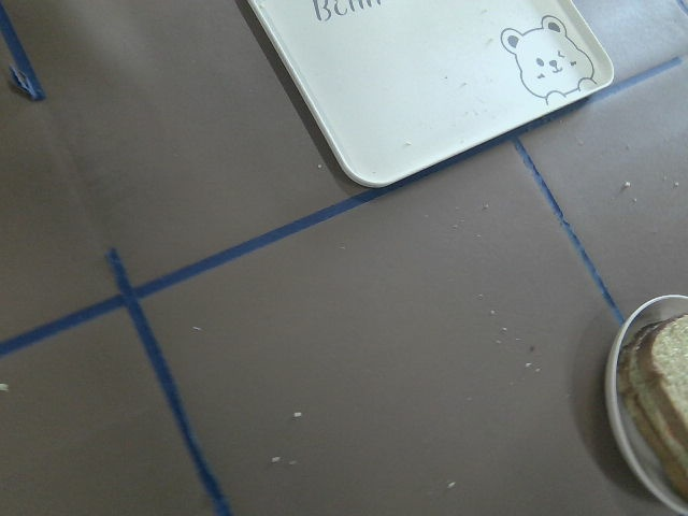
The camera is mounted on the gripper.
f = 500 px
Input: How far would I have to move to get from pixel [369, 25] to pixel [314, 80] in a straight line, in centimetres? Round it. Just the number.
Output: 9
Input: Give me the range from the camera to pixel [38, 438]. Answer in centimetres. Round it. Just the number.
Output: 32
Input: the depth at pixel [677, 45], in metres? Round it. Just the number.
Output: 0.64
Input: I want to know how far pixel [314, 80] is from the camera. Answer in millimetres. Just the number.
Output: 450
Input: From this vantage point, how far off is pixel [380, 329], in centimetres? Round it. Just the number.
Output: 41
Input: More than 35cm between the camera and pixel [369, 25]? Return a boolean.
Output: true
